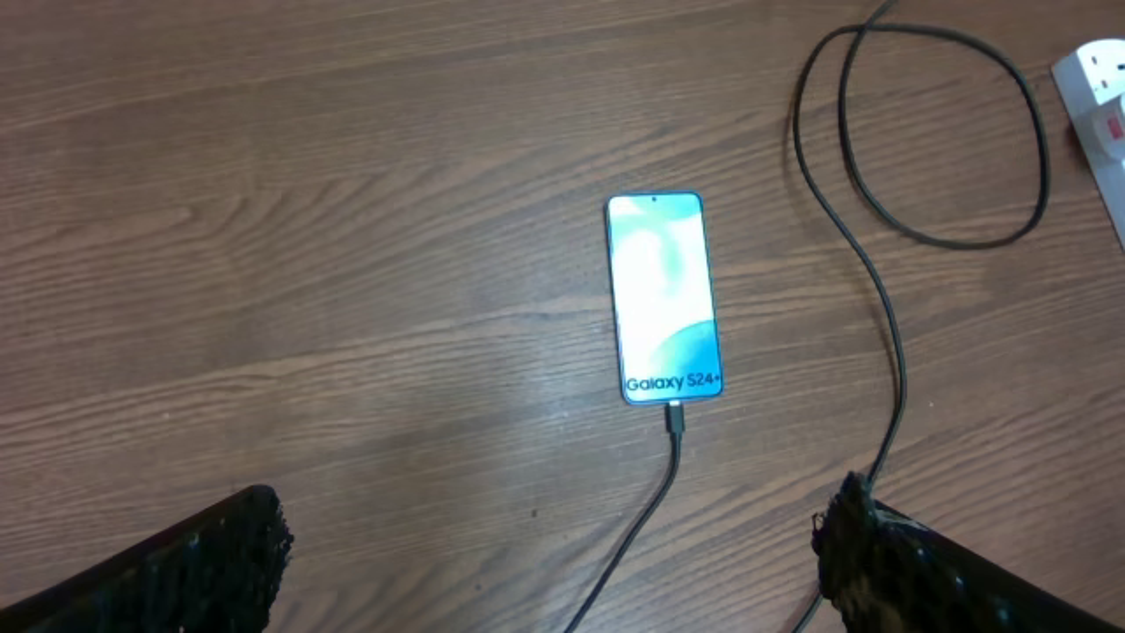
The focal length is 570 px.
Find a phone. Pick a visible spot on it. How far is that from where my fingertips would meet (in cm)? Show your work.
Where the fingertips would meet: pixel (558, 519), depth ≈ 9.5 cm
Phone: pixel (670, 357), depth ≈ 42.0 cm
Ahead = object depth - fingertip depth = 42.0 - 9.5 = 32.5 cm
Right of the fingertips ≈ 7.9 cm
Down from the fingertips ≈ -0.4 cm
Straight-line distance = sqrt(ahead^2 + right^2 + down^2) = sqrt(32.5^2 + 7.9^2 + (-0.4)^2) = 33.4 cm
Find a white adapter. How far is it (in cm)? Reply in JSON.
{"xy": [1092, 71], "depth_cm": 47.8}
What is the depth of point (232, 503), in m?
0.083
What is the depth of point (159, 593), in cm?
6.8
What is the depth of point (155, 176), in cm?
41.0
